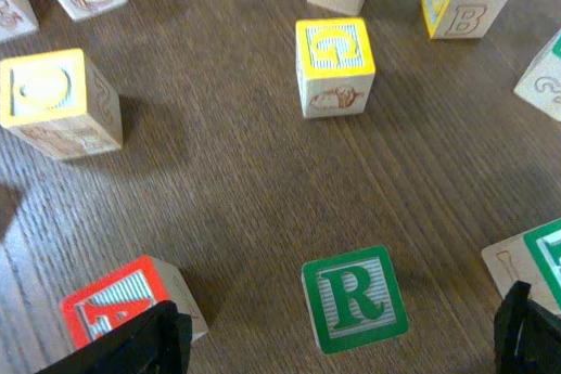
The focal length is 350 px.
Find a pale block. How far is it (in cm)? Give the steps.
Pixel: (59, 97)
Edge pixels: (50, 53), (66, 158)
Size in pixels = sqrt((66 - 50)^2 + (158 - 53)^2) = 106 px
Real size ≈ 4.3 cm
Distance from the camera = focal length * real size / size in pixels = 350 * 4.3 / 106 = 14.2 cm
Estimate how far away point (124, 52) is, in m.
0.178
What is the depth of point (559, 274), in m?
0.125
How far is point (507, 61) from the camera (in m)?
0.197
